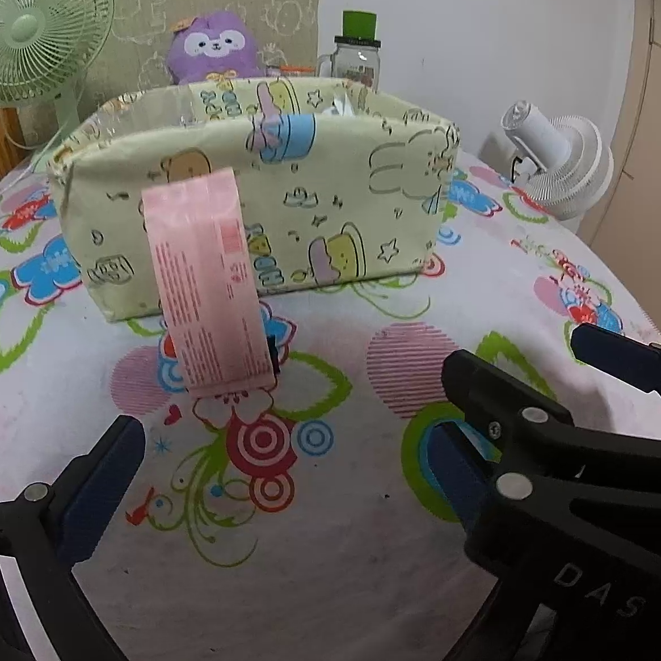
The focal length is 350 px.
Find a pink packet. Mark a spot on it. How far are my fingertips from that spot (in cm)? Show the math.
Where the fingertips would meet: pixel (283, 411), depth ≈ 13.1 cm
Pink packet: pixel (193, 219), depth ≈ 12.9 cm
Forward = object depth - fingertip depth = 12.9 - 13.1 = -0.2 cm
Right of the fingertips ≈ -3.5 cm
Down from the fingertips ≈ -7.4 cm
Total distance = √(forward² + right² + down²) = √((-0.2)² + (-3.5)² + (-7.4)²) = 8.2 cm
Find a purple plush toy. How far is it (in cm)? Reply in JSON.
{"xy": [215, 42], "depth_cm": 38.1}
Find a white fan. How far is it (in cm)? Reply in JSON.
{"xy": [565, 173], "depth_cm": 50.4}
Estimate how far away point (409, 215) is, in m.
0.170
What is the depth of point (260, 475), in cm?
12.6
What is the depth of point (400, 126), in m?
0.132
